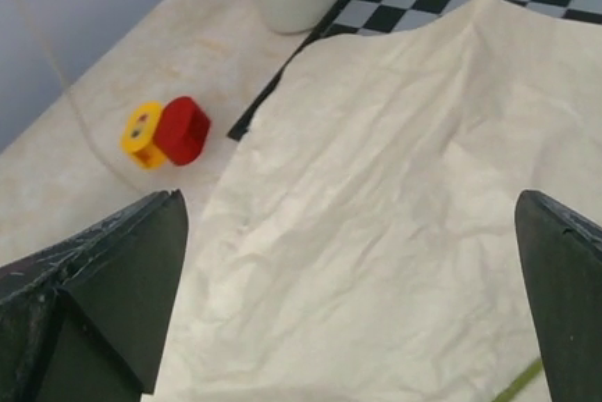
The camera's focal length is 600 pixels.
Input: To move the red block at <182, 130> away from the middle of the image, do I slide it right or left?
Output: left
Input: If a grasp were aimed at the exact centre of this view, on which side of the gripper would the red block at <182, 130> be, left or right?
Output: left
